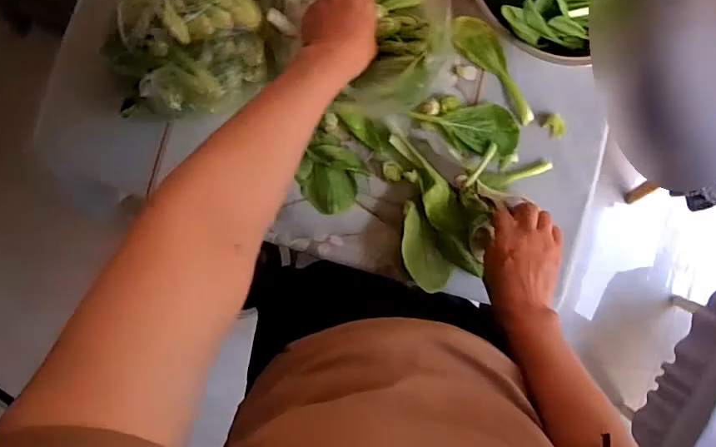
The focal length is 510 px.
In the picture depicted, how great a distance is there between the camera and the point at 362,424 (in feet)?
1.104

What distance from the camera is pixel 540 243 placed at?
1.796 ft

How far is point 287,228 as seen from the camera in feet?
2.099

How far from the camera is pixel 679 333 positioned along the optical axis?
1257 millimetres

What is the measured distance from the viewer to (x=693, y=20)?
3.112 ft

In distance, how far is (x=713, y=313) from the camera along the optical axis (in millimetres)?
1127

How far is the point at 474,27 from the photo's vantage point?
0.602 metres

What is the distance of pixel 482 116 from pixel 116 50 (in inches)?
18.00

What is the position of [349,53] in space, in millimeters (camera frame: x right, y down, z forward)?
(-8, -158, 463)

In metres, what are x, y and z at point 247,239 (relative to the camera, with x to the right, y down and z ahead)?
(-0.077, 0.012, 0.355)

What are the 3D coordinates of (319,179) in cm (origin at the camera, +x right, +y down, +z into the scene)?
(-4.7, -5.3, 62.7)

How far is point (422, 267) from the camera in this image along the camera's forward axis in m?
0.613

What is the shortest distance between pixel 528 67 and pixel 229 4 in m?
0.387

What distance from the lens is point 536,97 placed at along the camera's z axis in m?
0.635
